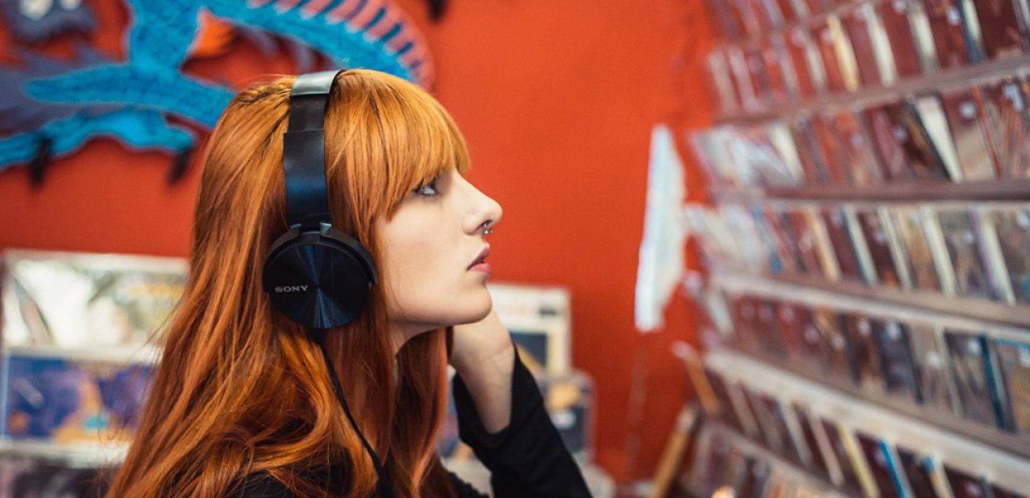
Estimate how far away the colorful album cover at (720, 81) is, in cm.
269.5
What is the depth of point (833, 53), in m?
1.98
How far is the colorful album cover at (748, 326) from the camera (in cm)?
244.3
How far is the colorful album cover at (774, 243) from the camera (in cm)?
226.8
